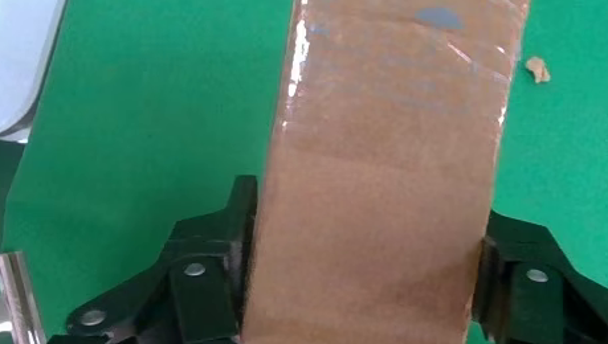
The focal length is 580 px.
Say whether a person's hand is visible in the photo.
No
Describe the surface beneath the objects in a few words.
A flat green surface
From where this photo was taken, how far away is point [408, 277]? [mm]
Roughly 131 mm
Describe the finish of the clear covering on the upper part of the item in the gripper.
Shiny, with bright glare along the edges
